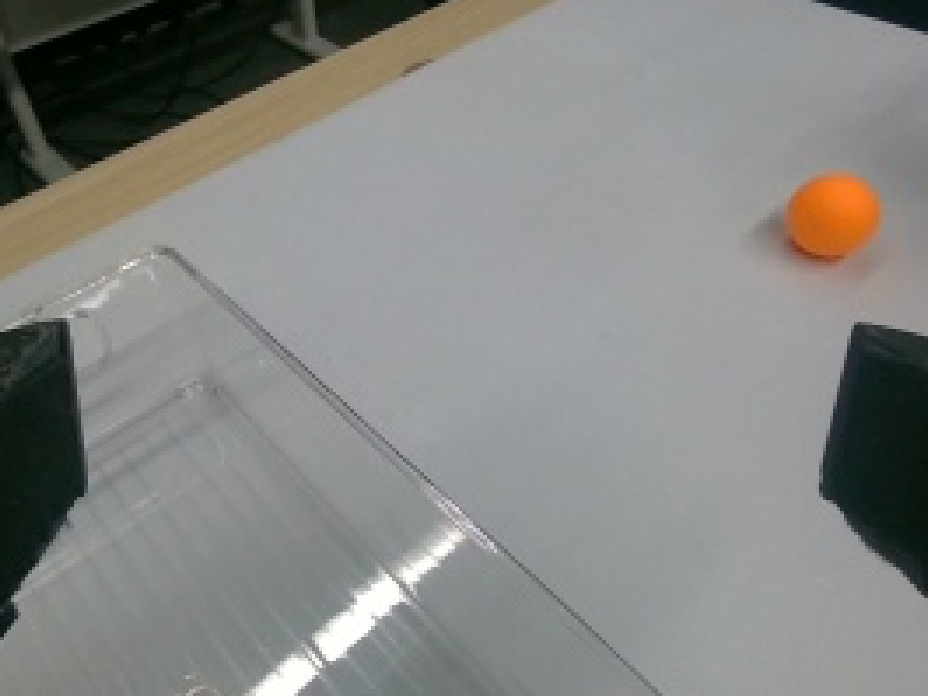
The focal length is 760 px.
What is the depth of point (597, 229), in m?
0.408
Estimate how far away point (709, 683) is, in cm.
24.6
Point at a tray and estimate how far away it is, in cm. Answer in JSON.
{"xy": [309, 575], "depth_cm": 27.8}
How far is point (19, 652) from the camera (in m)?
0.265
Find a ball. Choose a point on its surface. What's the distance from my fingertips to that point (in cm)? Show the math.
Where the fingertips would meet: at (450, 348), depth ~ 11.4 cm
Ball: at (835, 215), depth ~ 35.8 cm
Forward = object depth - fingertip depth = 35.8 - 11.4 = 24.4 cm
Right of the fingertips ~ 20.3 cm
Down from the fingertips ~ -4.7 cm
Distance = sqrt(forward**2 + right**2 + down**2) = sqrt(24.4**2 + 20.3**2 + (-4.7)**2) = 32.1 cm
